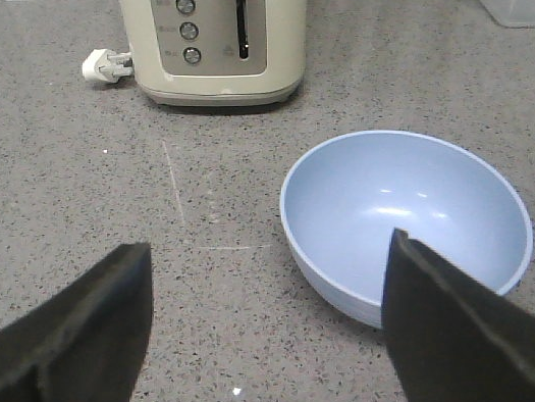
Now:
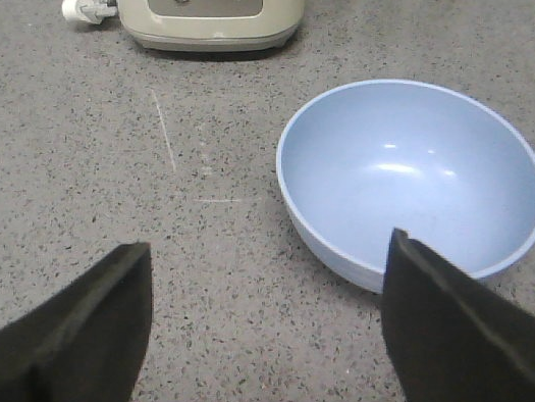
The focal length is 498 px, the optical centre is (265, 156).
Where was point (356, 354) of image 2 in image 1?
[358, 388]
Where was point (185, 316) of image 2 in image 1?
[194, 352]
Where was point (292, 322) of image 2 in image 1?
[297, 358]
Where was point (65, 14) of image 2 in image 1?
[84, 74]
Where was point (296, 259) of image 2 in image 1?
[299, 298]
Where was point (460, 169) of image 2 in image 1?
[452, 212]
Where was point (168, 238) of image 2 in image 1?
[178, 278]
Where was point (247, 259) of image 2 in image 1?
[252, 298]
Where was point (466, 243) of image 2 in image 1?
hidden
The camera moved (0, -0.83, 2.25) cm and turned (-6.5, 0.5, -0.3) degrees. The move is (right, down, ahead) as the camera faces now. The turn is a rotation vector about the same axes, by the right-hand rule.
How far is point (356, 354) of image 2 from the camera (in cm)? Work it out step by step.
Same point in image 1: (358, 388)
Lens distortion: small
With the camera's turn undone = (358, 388) rotated by (6.5, -0.5, 0.3) degrees = (348, 323)
Disparity in y = 323 - 354 = -31 px
Pixels from centre = 323 - 156 = 167 px
Depth = (focal length * move down - pixels from centre * move ahead) / disparity = (498 * (-0.83) - 167 * 2.25) / (-31) = (-413.34 - 375.75) / (-31) = -789.09 / (-31) = 25.5 cm
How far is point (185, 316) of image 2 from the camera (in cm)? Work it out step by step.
Same point in image 1: (194, 352)
Lens distortion: small
With the camera's turn undone = (194, 352) rotated by (6.5, -0.5, 0.3) degrees = (191, 289)
Disparity in y = 289 - 316 = -27 px
Pixels from centre = 289 - 156 = 133 px
Depth = (focal length * move down - pixels from centre * move ahead) / disparity = (498 * (-0.83) - 133 * 2.25) / (-27) = (-413.34 - 299.25) / (-27) = -712.59 / (-27) = 26.4 cm
